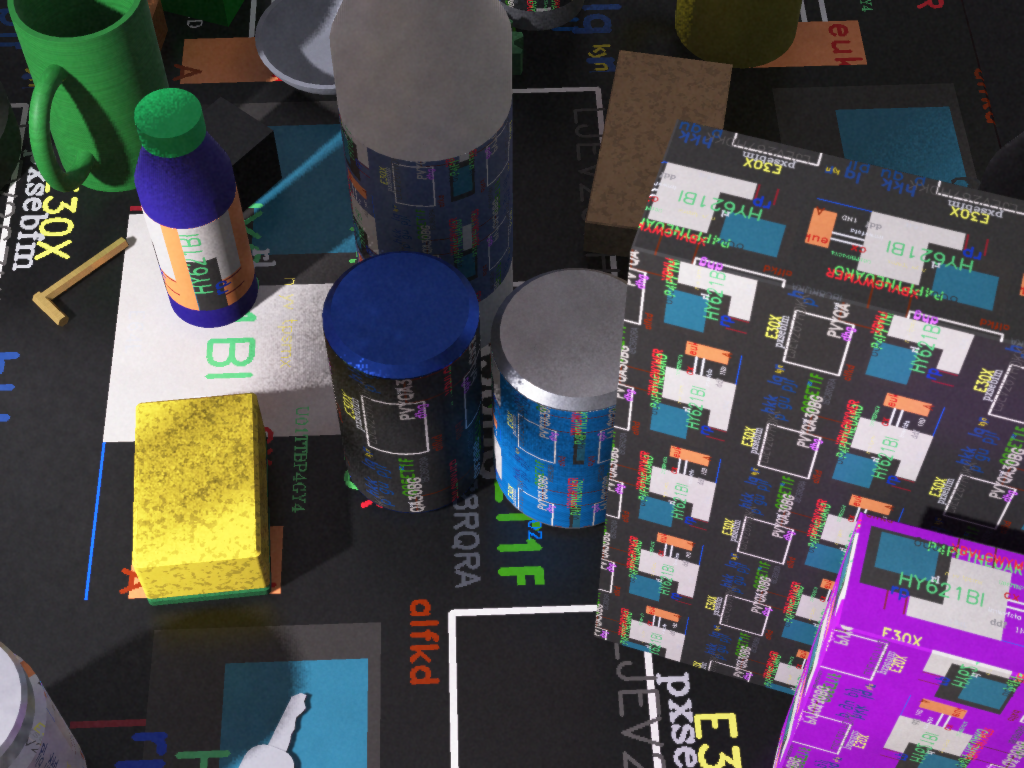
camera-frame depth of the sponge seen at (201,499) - 0.73 metres
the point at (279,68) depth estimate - 0.91 metres
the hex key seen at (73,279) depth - 0.84 metres
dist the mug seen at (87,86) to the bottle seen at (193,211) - 0.11 metres
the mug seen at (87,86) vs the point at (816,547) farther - The mug seen at (87,86)
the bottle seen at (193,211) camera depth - 0.76 metres
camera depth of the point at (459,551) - 0.76 metres
